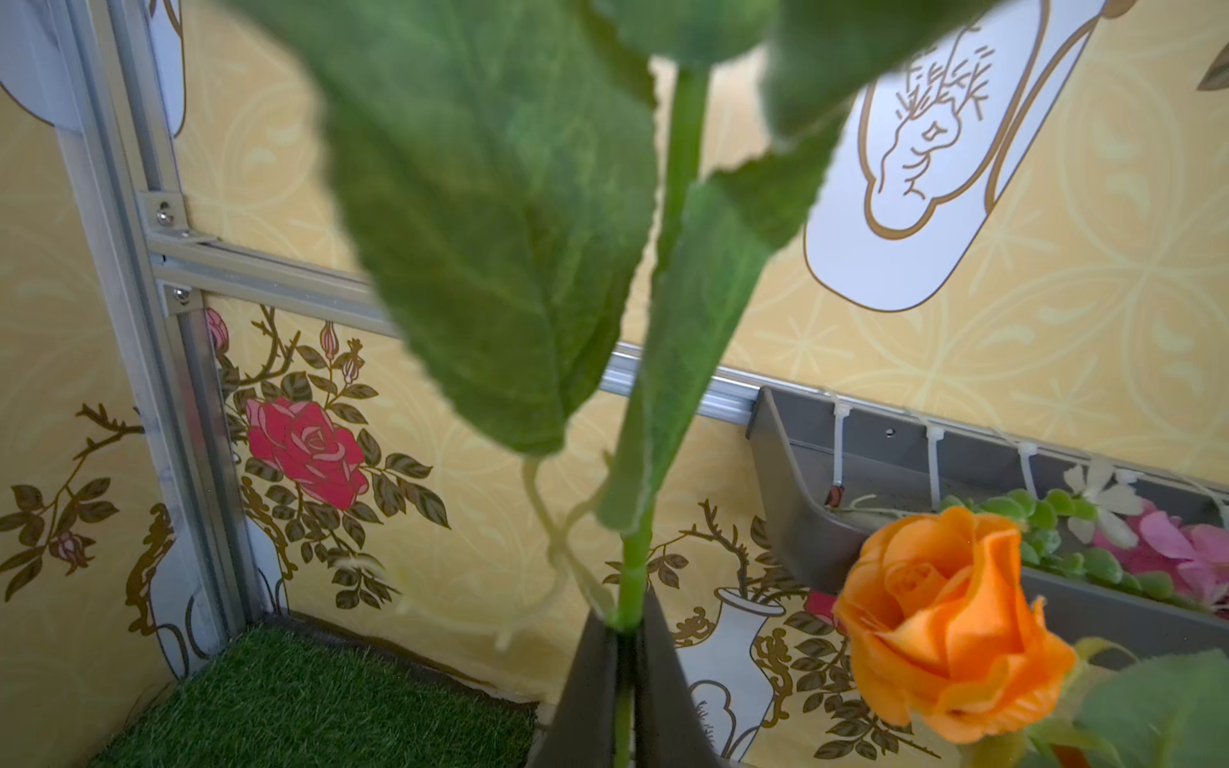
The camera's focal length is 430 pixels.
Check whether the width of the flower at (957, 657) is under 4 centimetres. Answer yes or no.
no
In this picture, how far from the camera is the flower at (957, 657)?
about 4.9 inches
